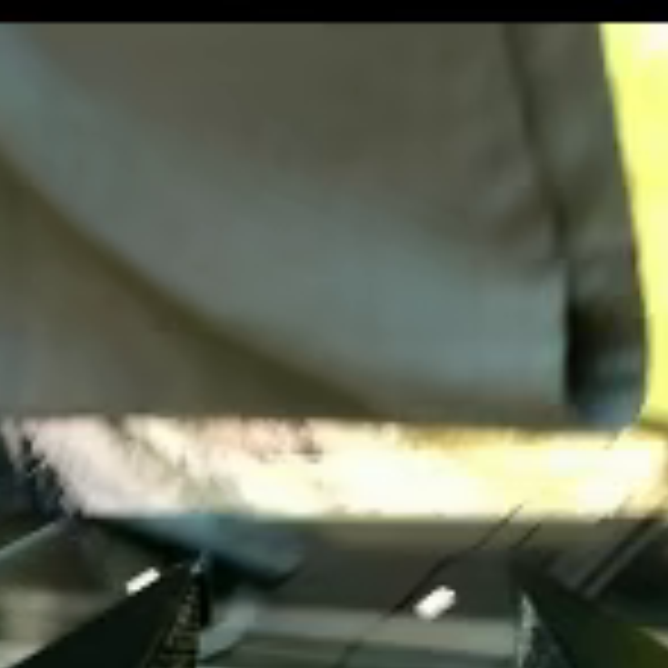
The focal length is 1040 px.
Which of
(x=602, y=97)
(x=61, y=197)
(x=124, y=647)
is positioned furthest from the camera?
(x=61, y=197)

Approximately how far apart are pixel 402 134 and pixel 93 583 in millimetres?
230

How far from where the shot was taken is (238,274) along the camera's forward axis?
29.6 cm

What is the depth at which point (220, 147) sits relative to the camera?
29.6 cm

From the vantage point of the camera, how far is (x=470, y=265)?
25.8 cm

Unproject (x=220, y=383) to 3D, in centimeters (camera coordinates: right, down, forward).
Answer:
(-3.4, 1.5, 31.6)

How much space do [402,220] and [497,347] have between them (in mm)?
41

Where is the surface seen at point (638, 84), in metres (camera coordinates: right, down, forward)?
(0.067, -0.054, 0.237)

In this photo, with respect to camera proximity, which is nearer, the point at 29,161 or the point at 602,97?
the point at 602,97

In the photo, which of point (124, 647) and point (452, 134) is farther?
point (452, 134)

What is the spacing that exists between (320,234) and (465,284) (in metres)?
0.044

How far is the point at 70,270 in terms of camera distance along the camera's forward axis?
34.2 cm

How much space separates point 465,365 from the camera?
10.22 inches

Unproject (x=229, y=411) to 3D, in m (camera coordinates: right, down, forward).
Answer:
(-0.032, 0.023, 0.315)

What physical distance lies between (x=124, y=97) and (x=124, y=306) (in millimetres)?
63

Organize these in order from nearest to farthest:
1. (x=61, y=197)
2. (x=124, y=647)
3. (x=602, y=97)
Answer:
1. (x=124, y=647)
2. (x=602, y=97)
3. (x=61, y=197)

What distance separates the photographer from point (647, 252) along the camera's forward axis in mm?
243

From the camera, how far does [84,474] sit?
0.391 meters

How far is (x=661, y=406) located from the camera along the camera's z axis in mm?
250

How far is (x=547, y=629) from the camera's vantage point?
0.134m

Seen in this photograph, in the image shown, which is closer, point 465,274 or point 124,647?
point 124,647

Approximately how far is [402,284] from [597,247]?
0.159 feet

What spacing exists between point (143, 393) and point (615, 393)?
15.6 centimetres
